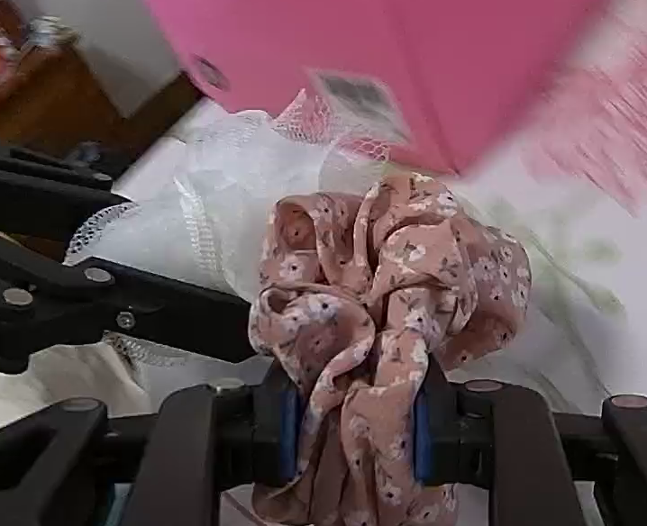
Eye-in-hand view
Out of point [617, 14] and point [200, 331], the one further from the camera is point [617, 14].
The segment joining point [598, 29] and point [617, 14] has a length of 16 millimetres.
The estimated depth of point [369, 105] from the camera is 287 millimetres.
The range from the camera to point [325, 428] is 113 millimetres.
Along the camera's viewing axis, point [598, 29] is 325 millimetres out.
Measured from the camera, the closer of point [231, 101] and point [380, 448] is point [380, 448].
